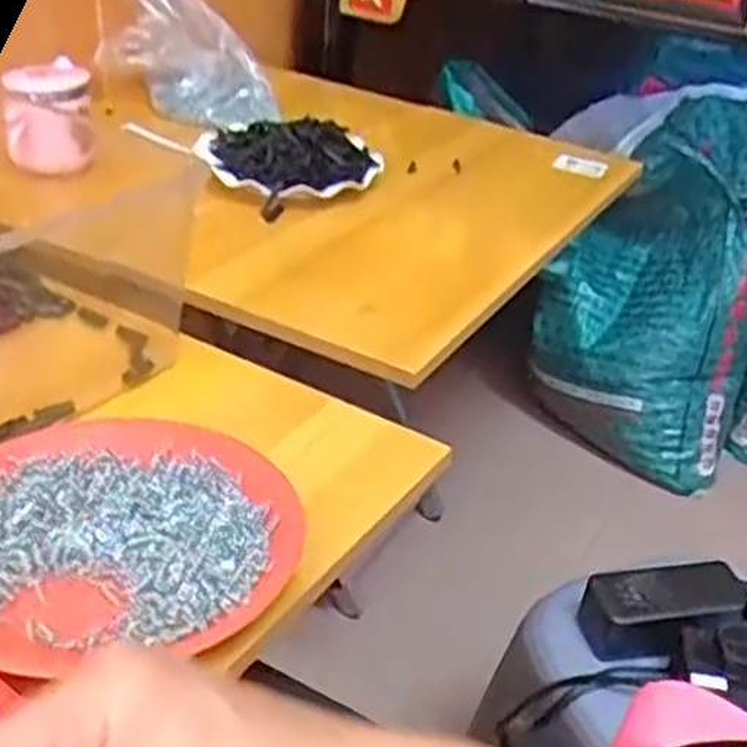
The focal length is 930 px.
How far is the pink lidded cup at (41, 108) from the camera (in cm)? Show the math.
Edge pixels: (59, 55), (59, 176)
True span ≈ 11.4 cm
Apparent span = 176 − 55 = 121 px
Distance from the camera = focal length × true span ÷ apparent span = 930 × 11.4 ÷ 121 = 87.6 cm
